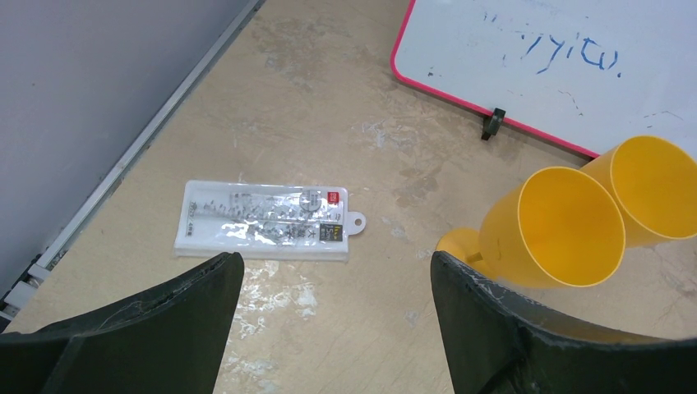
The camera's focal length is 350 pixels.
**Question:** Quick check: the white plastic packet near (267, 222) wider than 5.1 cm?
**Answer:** yes

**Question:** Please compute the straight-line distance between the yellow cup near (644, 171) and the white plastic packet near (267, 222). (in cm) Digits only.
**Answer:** 35.1

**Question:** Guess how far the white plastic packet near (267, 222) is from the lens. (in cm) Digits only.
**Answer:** 37.4

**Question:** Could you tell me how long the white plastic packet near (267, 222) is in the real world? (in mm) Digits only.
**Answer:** 192

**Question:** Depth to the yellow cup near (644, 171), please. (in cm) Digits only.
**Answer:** 29.7

